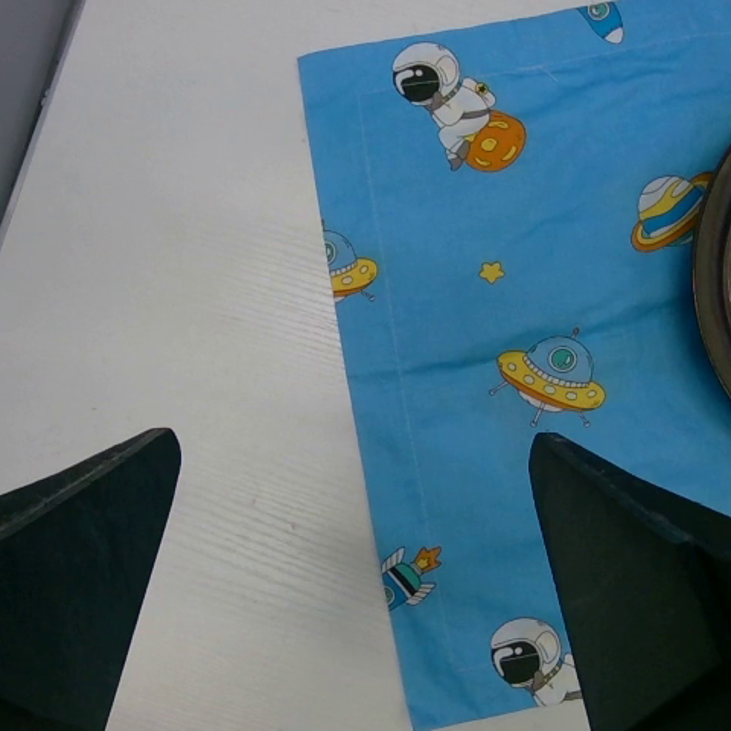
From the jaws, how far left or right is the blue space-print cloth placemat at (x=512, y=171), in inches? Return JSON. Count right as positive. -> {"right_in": 3.1}
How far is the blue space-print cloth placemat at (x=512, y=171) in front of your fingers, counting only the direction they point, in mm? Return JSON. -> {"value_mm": 201}
